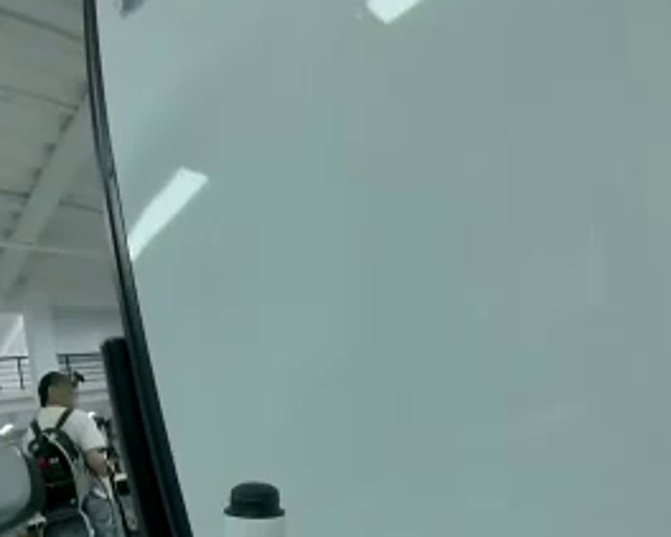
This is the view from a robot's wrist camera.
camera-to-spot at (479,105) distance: 0.112 meters
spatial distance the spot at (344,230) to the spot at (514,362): 0.066 meters
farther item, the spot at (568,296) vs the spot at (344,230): the spot at (344,230)
